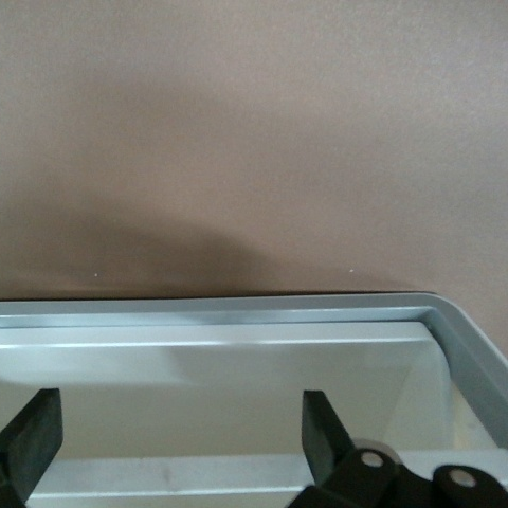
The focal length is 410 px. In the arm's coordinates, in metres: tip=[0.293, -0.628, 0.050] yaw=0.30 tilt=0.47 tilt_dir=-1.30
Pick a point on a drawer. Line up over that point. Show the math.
Drawer: pixel (173, 350)
Spot straight below the gripper: (185, 358)
Offset right in the image ≈ -0.006 m
Offset up in the image ≈ 0.006 m
Image right, in the arm's axes = (cos(yaw), sin(yaw)) = (cos(0.30), sin(0.30)) = (0.955, 0.296)
Image up, in the arm's axes = (-sin(yaw), cos(yaw)) = (-0.296, 0.955)
Move = offset right · image right + offset up · image up = -0.006 · (0.955, 0.296) + 0.006 · (-0.296, 0.955) = (-0.008, 0.004) m
Target = tip + move = (0.293, -0.628) + (-0.008, 0.004) = (0.285, -0.624) m
Length of the move = √((-0.008)² + 0.004²) = 0.009 m
Lined up already (within 0.02 m)? 0.009 < 0.02, so yes
